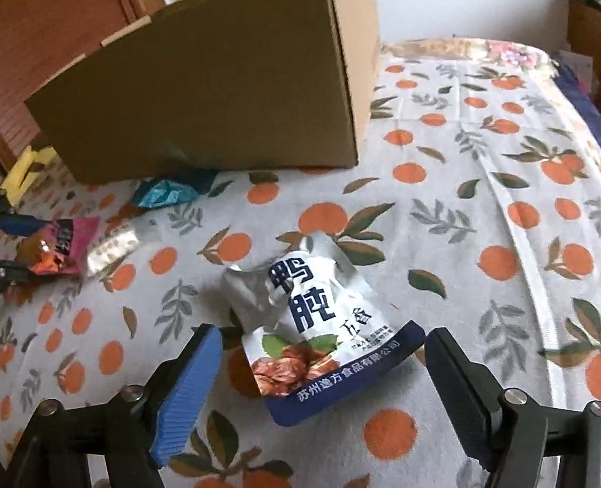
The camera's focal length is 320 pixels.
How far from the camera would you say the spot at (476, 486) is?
Roughly 3.1 inches.
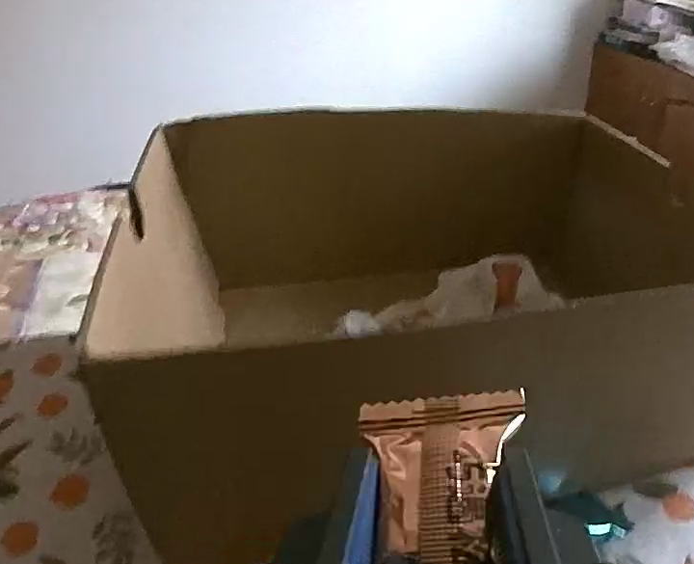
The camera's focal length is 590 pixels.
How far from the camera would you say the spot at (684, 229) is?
Roughly 12.0 inches.
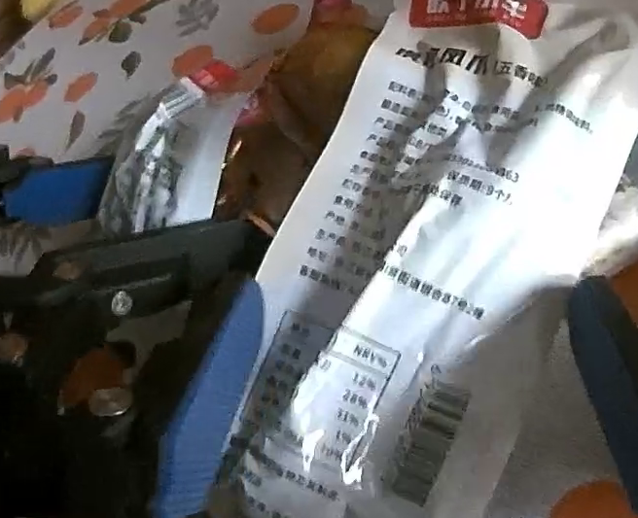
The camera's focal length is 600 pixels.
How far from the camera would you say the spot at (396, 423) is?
Roughly 4.4 inches.
